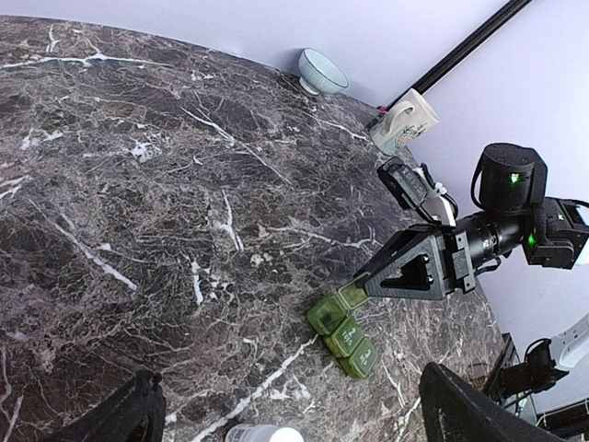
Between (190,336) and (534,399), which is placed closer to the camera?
(190,336)

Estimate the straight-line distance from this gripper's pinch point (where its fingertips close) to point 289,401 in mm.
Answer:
187

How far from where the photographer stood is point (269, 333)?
27.4 centimetres

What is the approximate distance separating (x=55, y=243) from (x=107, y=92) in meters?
0.19

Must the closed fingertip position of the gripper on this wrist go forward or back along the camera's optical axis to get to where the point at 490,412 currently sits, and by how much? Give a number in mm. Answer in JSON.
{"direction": "back", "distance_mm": 36}

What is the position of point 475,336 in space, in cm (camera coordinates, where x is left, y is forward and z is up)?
(-37.3, 52.0, -22.6)

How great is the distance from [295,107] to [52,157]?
0.40 m

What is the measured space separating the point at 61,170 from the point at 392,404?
42.0 centimetres

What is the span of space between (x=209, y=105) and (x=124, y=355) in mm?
315

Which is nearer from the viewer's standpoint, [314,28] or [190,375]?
[190,375]

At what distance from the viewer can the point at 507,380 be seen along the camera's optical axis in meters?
0.47

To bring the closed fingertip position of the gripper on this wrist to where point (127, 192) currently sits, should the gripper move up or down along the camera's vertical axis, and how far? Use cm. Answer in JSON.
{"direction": "up", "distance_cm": 8.0}

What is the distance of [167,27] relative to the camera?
1.384 ft

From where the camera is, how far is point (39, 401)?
0.14 m

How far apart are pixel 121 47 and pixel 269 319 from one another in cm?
38.8

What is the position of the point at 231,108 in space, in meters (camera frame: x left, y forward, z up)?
(0.076, 0.411, 0.156)

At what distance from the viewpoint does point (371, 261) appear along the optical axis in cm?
31.7

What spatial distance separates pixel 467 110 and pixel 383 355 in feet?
2.37

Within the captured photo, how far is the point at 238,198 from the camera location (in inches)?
13.25

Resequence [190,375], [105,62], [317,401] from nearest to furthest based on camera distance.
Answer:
[190,375] → [317,401] → [105,62]

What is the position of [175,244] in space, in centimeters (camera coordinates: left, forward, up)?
(9.7, 26.3, -1.9)

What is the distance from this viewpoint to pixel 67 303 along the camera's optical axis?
0.600ft

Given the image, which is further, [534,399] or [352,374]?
[534,399]

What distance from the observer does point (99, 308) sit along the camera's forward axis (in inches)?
7.75

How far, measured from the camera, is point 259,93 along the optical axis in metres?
0.48

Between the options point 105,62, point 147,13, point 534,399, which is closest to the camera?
point 105,62

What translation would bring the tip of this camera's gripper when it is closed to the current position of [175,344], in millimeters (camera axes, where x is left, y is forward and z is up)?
(87, 126, -39)
